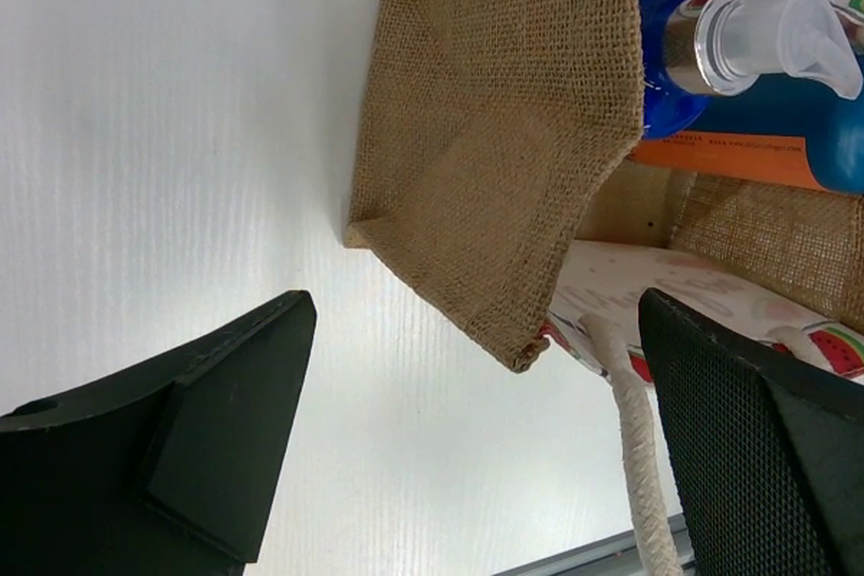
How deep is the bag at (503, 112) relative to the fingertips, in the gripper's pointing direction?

about 8.0 centimeters

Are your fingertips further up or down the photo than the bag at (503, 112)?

down

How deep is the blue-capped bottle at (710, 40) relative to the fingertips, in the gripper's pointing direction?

about 4.7 centimeters

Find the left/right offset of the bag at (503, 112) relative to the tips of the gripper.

1.1 centimeters right

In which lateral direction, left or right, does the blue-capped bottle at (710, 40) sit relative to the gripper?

right

